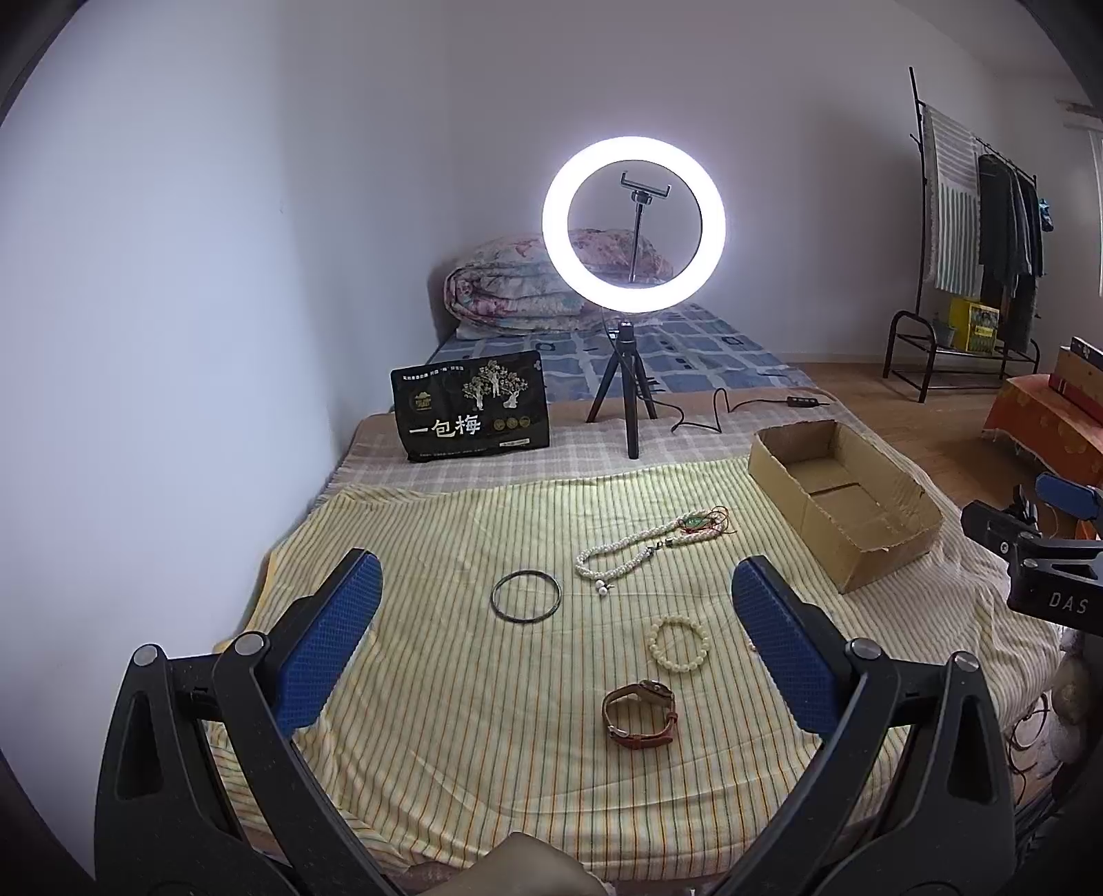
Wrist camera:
Q: What's the black snack bag's width, in inches?
A: About 5.8 inches.
Q: What's the z-distance of the green-orange pendant from the camera, in inches?
A: About 19.0 inches.
Q: Which one is more in the foreground, the yellow striped cloth or the black snack bag?
A: The yellow striped cloth.
Q: i need the depth for the folded quilt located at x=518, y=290
I need it in inches.
A: About 51.1 inches.
Q: If I drew a straight line from the yellow striped cloth located at x=428, y=724 to the brown leather watch located at x=640, y=714, how long would it be, in inches?
A: About 6.8 inches.
